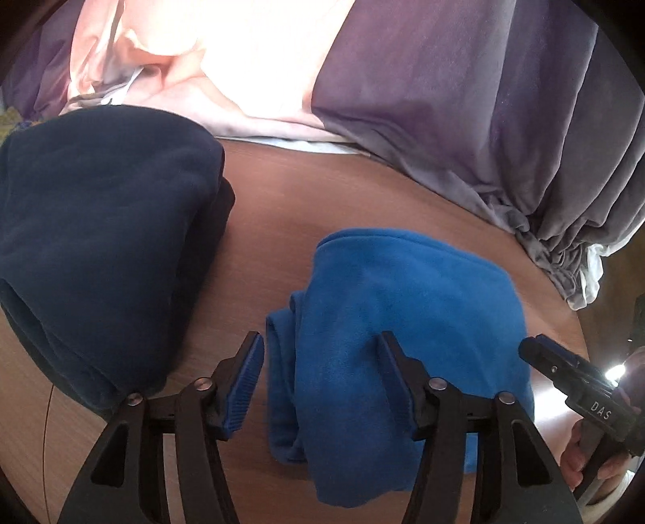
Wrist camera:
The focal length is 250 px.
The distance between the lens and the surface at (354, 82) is 268 mm.
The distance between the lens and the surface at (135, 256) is 79 mm.
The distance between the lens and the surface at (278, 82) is 280 mm.
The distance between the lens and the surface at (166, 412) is 61 mm.
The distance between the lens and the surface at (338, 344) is 111 mm.
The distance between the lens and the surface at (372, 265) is 133 mm.
